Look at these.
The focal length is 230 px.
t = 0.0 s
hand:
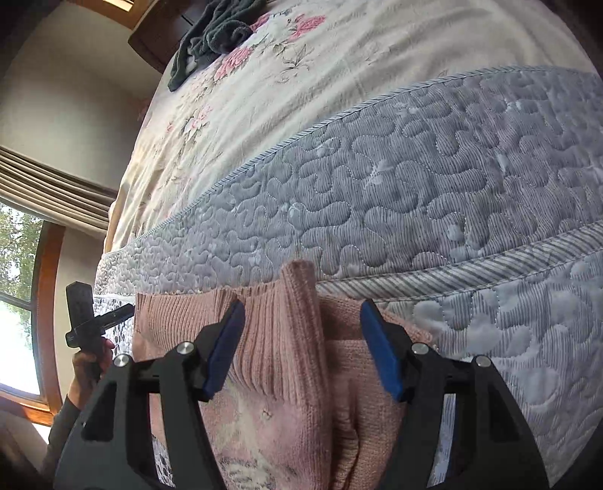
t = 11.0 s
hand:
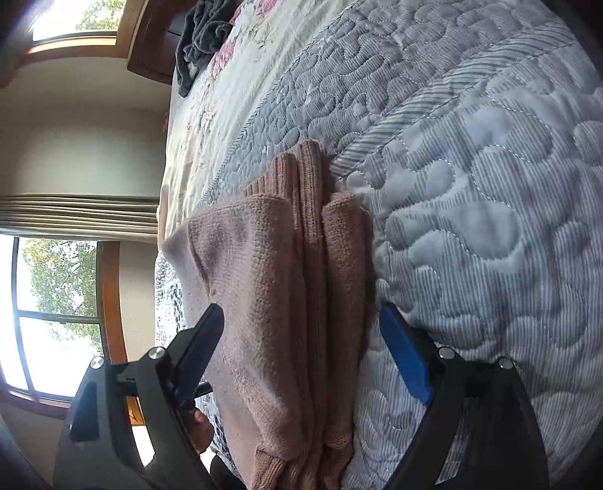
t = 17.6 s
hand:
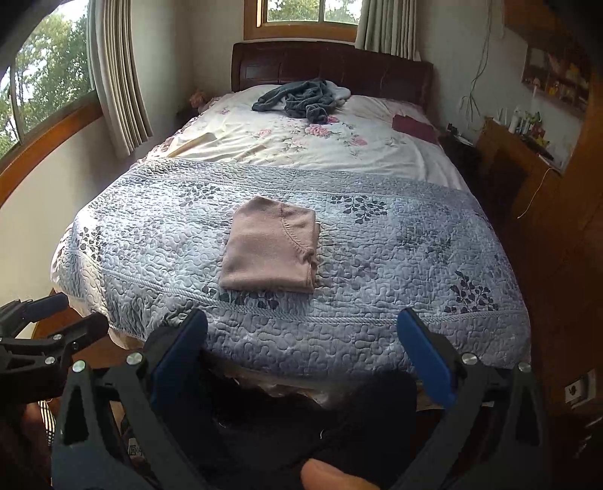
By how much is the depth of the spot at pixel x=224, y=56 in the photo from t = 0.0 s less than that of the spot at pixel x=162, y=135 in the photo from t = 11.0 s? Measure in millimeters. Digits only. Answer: 1119
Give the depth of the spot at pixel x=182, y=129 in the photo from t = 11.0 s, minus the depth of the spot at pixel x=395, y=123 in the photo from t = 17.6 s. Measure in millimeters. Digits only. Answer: -556
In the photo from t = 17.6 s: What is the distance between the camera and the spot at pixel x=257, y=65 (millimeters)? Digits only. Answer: 1580
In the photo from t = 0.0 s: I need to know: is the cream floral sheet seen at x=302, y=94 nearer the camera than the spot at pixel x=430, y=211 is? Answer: nope
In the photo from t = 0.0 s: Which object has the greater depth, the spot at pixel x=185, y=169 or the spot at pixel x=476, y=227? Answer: spot at pixel x=185, y=169
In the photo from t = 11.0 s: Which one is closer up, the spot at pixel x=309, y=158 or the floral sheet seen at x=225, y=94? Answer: spot at pixel x=309, y=158
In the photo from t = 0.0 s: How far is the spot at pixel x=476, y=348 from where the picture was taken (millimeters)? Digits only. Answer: 85
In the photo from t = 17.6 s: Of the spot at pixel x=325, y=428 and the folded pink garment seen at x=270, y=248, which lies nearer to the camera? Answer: folded pink garment seen at x=270, y=248
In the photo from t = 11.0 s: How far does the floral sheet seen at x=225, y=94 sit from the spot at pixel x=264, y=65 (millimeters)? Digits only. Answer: 203
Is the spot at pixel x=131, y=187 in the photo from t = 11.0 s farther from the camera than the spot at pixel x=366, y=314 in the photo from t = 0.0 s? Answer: yep
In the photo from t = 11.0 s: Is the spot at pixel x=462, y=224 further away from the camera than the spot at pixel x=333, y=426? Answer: nope
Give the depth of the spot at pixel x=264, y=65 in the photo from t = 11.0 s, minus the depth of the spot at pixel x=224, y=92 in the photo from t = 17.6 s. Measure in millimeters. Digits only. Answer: -1568
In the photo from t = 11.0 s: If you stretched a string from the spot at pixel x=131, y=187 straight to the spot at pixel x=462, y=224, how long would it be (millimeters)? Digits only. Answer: 1916
